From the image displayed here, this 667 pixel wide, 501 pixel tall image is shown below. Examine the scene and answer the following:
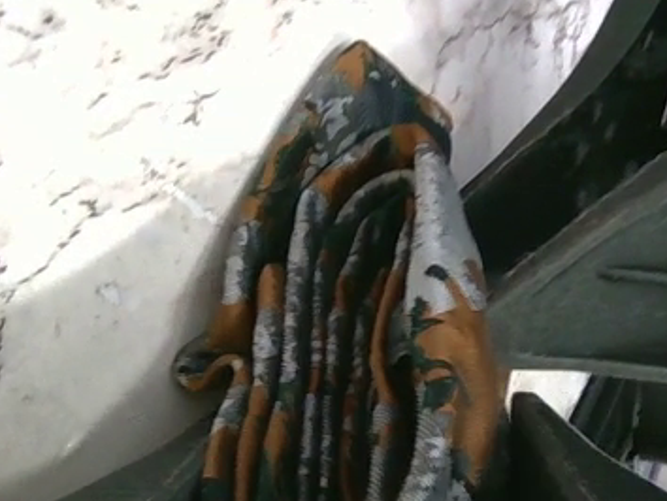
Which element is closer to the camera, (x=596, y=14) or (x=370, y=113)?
(x=370, y=113)

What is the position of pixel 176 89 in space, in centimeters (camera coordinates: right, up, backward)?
(-2.7, 2.7, -13.3)

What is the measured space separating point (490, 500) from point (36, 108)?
8.8 centimetres

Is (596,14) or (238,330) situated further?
(596,14)

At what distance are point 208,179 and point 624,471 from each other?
0.290 feet

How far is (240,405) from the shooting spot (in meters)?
0.125

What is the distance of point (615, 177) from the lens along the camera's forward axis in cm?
20.2

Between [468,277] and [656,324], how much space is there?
0.212ft

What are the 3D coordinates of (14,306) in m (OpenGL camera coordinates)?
(-0.045, -0.008, -0.111)

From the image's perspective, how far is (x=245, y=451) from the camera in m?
0.116

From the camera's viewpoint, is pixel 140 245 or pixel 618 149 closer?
pixel 140 245

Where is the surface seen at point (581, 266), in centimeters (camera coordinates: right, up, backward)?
(5.3, -0.3, -15.4)

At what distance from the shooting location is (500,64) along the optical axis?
0.247 meters

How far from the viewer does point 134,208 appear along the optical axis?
127 mm

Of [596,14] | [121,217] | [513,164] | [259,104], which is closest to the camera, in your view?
[121,217]

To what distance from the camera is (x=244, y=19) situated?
0.146 m

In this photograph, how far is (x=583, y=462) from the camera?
9.7cm

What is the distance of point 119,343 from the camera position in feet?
0.415

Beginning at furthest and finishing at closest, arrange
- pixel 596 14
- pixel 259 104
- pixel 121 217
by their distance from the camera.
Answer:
pixel 596 14
pixel 259 104
pixel 121 217

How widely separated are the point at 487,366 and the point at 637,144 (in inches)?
4.46

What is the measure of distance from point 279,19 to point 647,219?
0.087 m

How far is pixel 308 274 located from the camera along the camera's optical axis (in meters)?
0.141

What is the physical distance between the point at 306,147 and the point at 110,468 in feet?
0.237
